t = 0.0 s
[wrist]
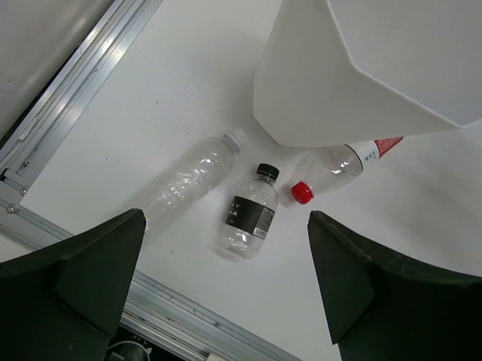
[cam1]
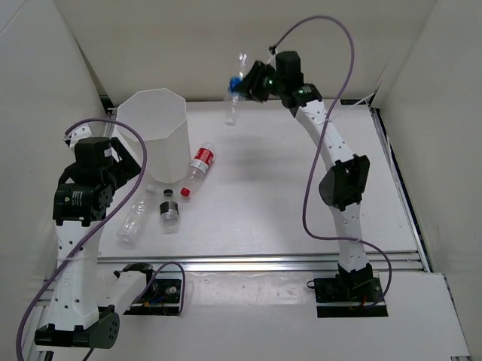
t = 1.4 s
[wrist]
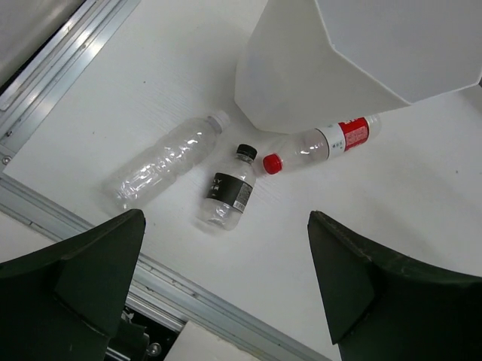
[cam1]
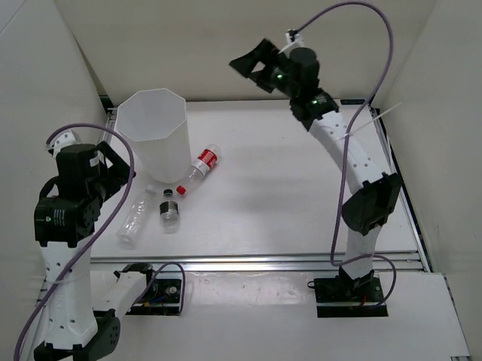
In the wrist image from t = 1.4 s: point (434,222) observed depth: 25 inches
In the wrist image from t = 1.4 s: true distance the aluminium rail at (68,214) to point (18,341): 16 inches
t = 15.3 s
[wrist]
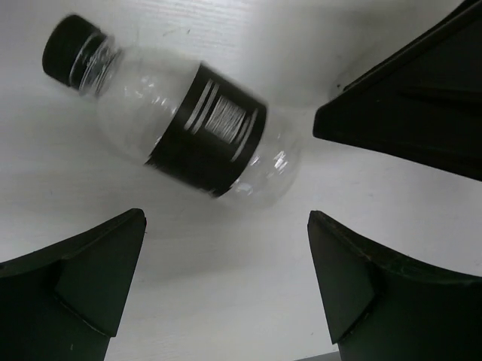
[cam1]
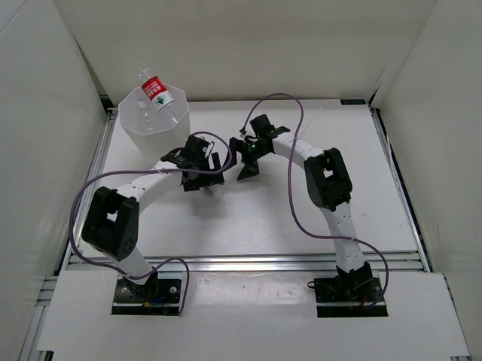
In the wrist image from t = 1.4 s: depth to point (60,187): 17 inches
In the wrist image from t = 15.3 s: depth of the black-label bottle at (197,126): 5 inches
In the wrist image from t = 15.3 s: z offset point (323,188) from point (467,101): 6 inches
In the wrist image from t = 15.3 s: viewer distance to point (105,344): 4 inches
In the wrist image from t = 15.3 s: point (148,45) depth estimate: 7 inches
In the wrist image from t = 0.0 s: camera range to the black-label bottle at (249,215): 16 inches
